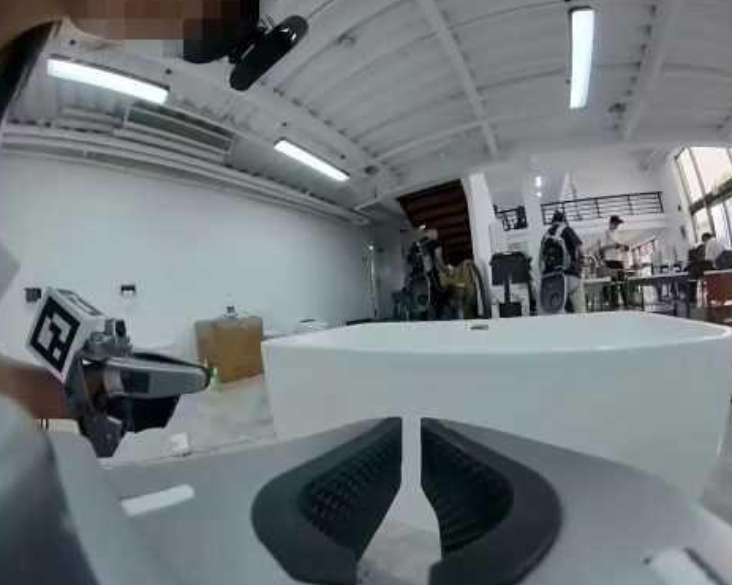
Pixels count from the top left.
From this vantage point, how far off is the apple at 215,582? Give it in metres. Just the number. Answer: Not visible
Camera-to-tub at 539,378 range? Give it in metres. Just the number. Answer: 0.34
